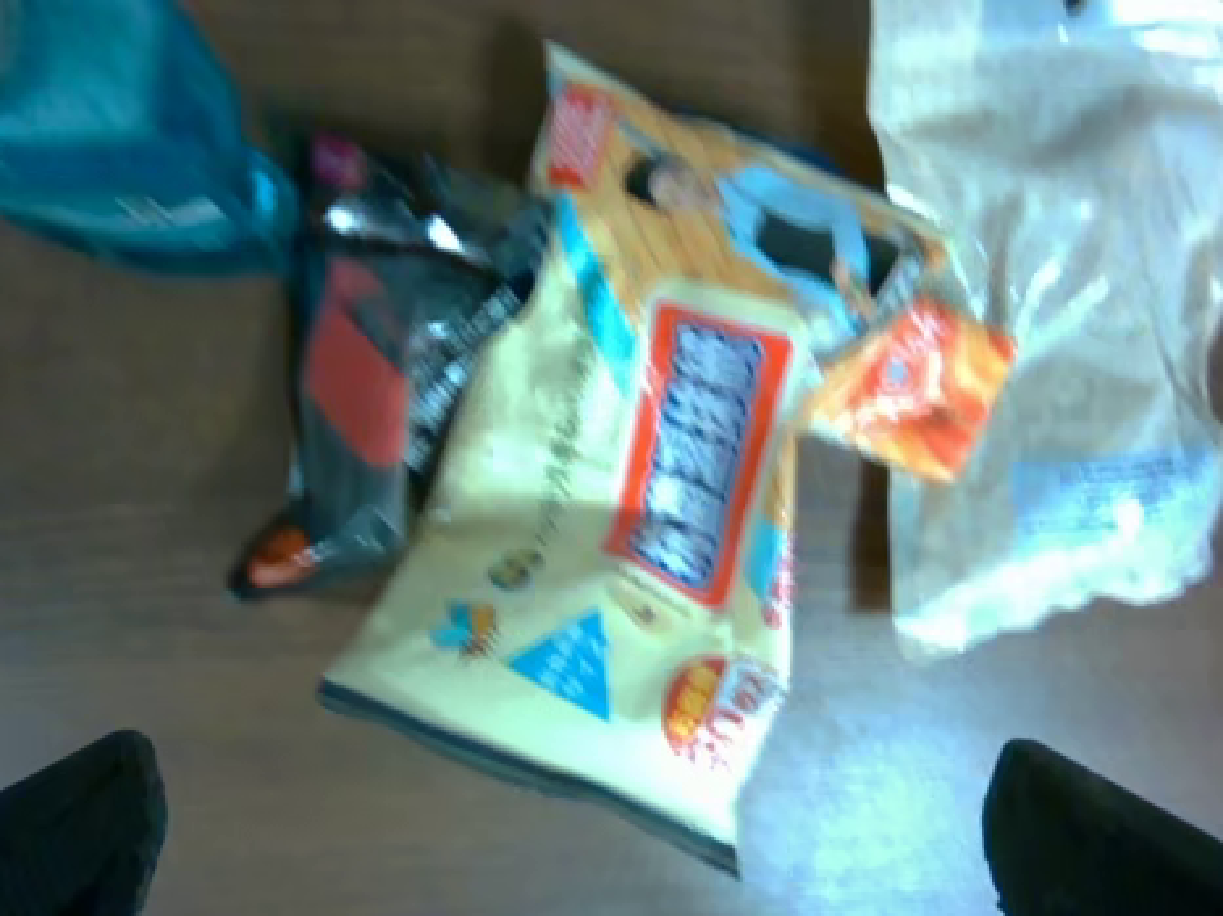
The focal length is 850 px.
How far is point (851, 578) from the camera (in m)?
0.311
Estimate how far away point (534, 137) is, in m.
0.272
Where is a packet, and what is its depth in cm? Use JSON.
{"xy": [423, 237], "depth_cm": 25.2}
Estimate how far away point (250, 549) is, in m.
0.248
